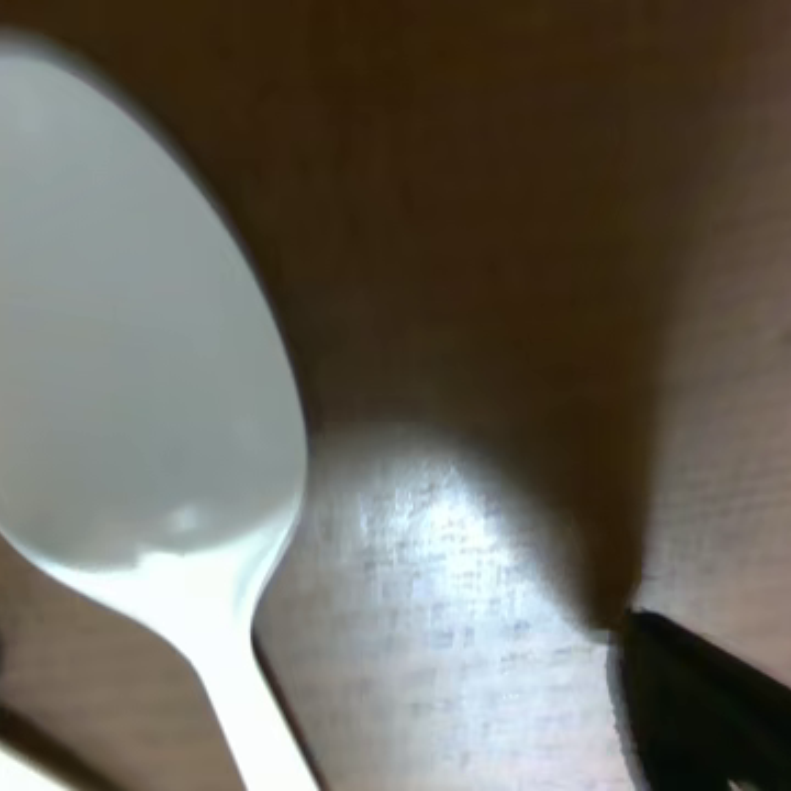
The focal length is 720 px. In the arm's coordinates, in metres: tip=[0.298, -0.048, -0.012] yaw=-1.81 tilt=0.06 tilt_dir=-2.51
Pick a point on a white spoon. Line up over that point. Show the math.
White spoon: pixel (97, 348)
Where the gripper would land: (287, 642)
Error right in the image: about -0.020 m
Error up in the image: about 0.045 m
Image right, in the arm's axes = (cos(yaw), sin(yaw)) = (cos(-1.81), sin(-1.81)) = (-0.237, -0.972)
Image up, in the arm's axes = (-sin(yaw), cos(yaw)) = (0.972, -0.237)
Move = error right * image right + error up * image up = -0.020 * (-0.237, -0.972) + 0.045 * (0.972, -0.237) = (0.048, 0.009) m
Target = tip + move = (0.298, -0.048) + (0.048, 0.009) = (0.346, -0.039) m
Distance to move = sqrt(0.048^2 + 0.009^2) = 0.049 m
Lined up already (within 0.02 m)? 0.049 >= 0.02, so no
